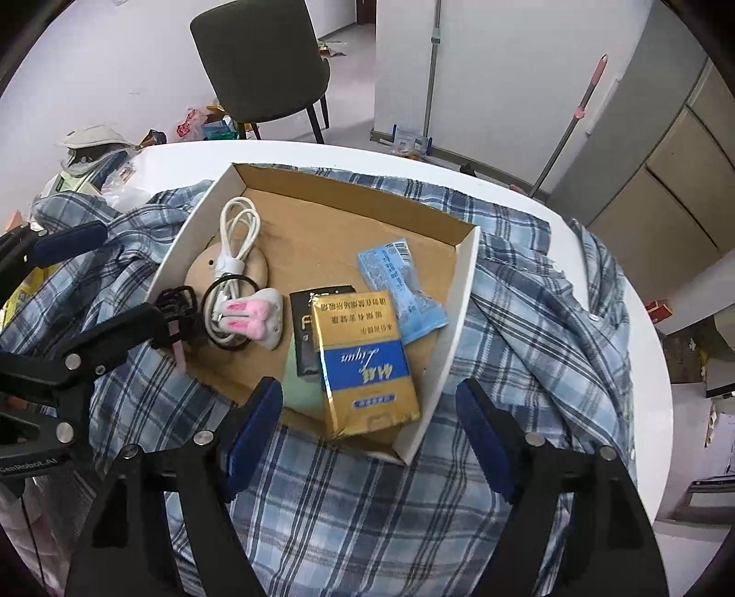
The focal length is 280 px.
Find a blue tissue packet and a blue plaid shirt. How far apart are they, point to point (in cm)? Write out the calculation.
Blue tissue packet: at (399, 280), depth ~ 19.9 cm
Blue plaid shirt: at (367, 527), depth ~ 17.2 cm
Difference in the image plane ~ 19.4 cm
Depth difference = 19.9 - 17.2 = 2.7 cm
Total distance = sqrt(difference in the image plane**2 + depth difference**2) = sqrt(19.4**2 + 2.7**2) = 19.6 cm
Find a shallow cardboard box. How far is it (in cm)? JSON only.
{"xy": [459, 299], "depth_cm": 19.6}
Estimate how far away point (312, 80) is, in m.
0.780
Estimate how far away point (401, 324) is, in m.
0.193
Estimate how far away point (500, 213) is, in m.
0.268
